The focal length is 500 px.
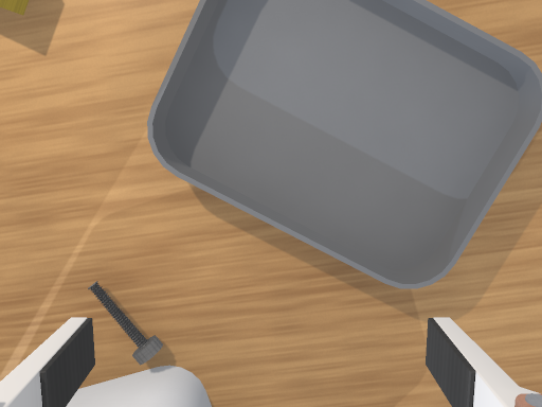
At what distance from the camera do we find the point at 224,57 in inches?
8.85

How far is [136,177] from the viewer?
0.786ft

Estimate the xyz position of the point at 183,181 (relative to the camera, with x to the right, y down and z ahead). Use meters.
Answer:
(-0.042, -0.010, 0.239)

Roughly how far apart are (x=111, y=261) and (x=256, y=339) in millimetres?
82

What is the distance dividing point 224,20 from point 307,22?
3.7cm

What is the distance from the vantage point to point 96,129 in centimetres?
23.6

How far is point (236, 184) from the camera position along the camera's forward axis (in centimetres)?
23.5

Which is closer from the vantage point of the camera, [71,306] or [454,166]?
[454,166]

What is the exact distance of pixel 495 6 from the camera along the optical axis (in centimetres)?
21.9

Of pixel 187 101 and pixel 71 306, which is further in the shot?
pixel 71 306

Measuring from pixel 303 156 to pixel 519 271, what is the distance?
117mm

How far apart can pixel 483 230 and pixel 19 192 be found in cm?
22.3

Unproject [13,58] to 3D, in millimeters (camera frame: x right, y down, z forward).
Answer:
(-120, -67, 232)

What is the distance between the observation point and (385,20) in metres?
0.219

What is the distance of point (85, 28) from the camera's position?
22.8cm

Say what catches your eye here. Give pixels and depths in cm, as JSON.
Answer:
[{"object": "bolt", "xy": [129, 328], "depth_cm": 24.3}, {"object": "tray", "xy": [349, 124], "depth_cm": 22.7}]

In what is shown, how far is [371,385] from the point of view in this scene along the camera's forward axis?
9.95 inches
